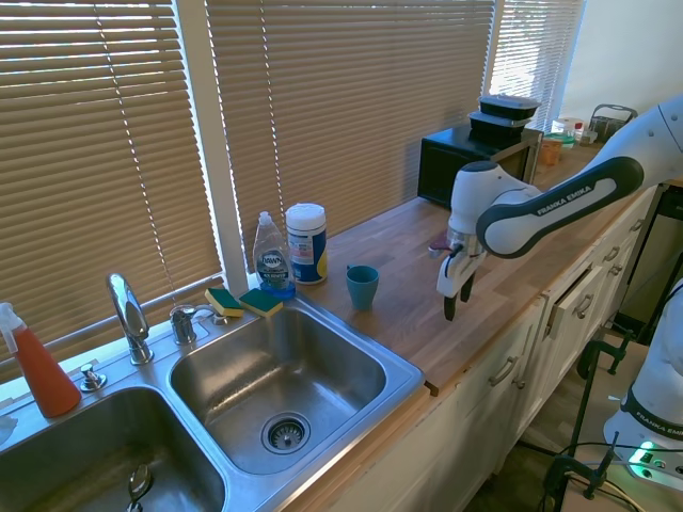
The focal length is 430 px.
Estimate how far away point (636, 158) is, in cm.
62.1
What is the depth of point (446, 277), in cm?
85.6
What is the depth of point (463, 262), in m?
0.87
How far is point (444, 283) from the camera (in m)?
0.86
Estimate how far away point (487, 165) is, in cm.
80.1
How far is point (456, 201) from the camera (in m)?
0.84
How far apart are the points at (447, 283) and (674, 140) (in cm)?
42.3
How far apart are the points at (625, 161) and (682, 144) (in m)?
0.07
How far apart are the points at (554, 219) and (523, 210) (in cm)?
4.8
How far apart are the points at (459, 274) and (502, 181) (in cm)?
20.1
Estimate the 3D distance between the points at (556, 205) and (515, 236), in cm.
7.8
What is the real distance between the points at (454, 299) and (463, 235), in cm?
14.8
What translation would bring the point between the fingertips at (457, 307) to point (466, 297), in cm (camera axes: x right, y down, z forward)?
2.8, -2.3, 1.9
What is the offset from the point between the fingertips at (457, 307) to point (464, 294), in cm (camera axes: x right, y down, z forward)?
2.3, -2.8, 2.0
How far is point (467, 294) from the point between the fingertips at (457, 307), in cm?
4.3
